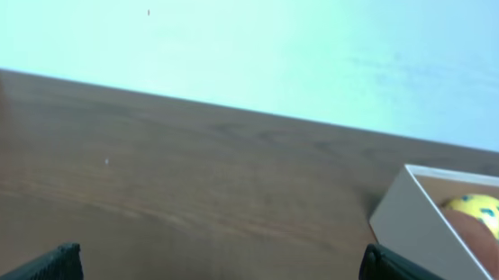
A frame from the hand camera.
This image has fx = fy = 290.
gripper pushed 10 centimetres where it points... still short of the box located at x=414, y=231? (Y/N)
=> Y
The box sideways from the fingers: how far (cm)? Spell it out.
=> right twenty-one centimetres
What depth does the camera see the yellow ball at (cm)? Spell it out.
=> thirty-three centimetres
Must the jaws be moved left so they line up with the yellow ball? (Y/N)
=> N
